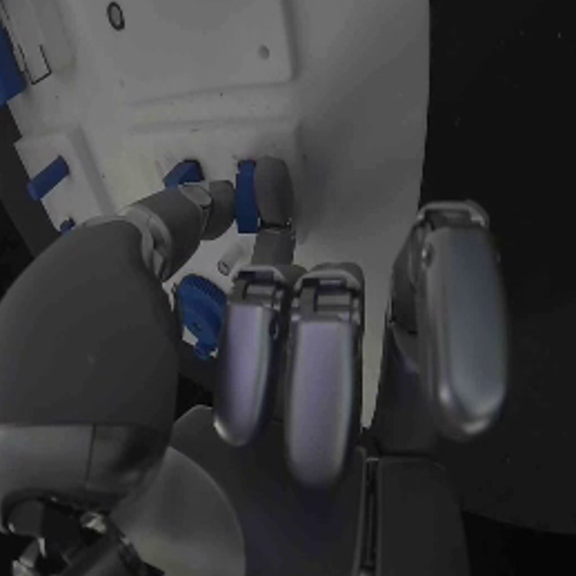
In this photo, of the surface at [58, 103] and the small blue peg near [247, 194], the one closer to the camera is the small blue peg near [247, 194].
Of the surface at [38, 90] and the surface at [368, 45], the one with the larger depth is the surface at [38, 90].
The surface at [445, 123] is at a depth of 11 centimeters.
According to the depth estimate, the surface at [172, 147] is 15 centimeters from the camera.
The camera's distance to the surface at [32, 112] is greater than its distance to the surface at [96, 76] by 5 centimeters.
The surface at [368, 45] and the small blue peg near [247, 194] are 7 centimeters apart.
